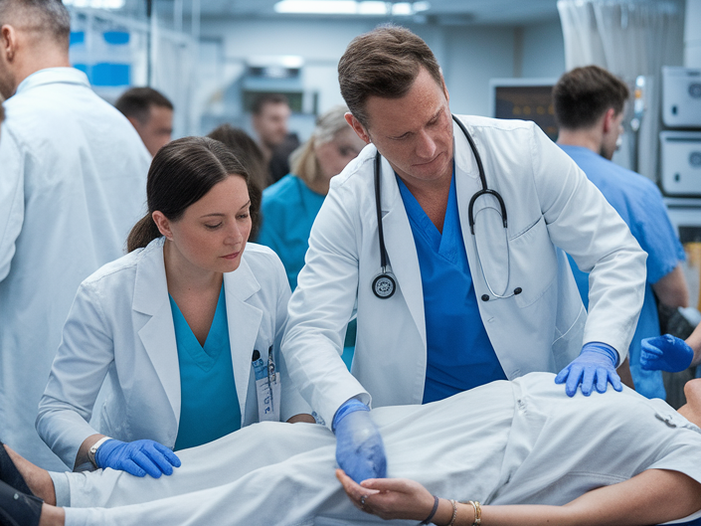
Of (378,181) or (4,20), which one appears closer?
(378,181)

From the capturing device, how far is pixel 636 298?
5.97ft

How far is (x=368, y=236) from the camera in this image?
1.86 m

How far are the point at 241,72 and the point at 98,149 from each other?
309 inches

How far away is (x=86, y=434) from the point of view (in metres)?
1.69

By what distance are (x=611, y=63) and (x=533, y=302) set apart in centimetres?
413

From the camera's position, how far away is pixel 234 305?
72.0 inches

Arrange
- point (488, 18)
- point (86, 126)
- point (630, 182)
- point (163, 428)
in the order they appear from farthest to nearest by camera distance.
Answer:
1. point (488, 18)
2. point (630, 182)
3. point (86, 126)
4. point (163, 428)

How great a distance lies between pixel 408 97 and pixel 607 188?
120cm

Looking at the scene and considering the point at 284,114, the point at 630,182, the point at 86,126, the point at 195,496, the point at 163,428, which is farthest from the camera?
the point at 284,114

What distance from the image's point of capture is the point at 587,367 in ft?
5.55

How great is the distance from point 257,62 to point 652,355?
8.18m

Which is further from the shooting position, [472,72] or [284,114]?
[472,72]

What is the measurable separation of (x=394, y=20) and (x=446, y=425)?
5.49 metres

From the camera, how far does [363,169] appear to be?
6.28 ft

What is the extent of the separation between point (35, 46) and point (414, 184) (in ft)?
3.72

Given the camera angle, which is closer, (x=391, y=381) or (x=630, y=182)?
(x=391, y=381)

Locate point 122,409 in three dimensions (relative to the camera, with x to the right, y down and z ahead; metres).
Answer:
(-0.46, 0.30, 1.83)

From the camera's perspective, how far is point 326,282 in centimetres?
184

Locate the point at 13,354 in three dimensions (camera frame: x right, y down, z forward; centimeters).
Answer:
(-81, 22, 216)

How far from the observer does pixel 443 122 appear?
176cm

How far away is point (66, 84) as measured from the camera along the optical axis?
92.7 inches

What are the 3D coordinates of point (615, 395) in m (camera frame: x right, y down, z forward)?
(0.48, 0.24, 1.71)
